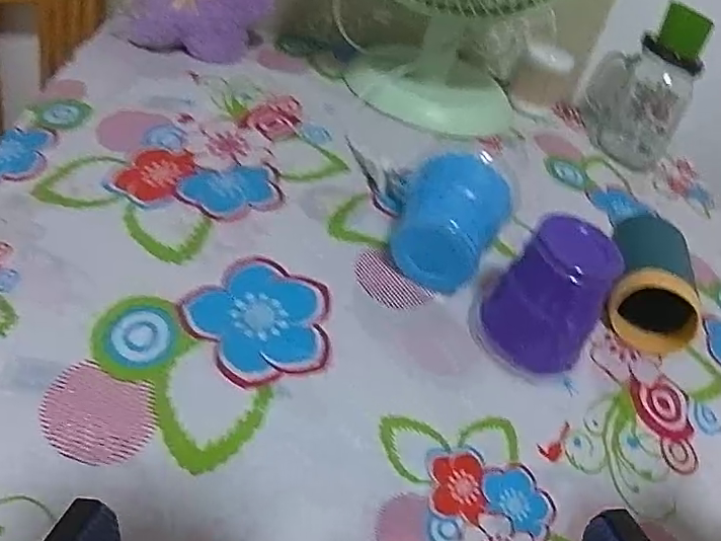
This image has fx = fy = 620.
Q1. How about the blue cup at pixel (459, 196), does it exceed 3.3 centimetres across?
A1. Yes

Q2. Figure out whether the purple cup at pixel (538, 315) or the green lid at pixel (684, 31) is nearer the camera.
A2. The purple cup

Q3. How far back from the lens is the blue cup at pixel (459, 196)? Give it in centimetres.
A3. 36.7 centimetres

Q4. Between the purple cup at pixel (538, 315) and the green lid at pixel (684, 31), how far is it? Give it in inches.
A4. 16.2 inches

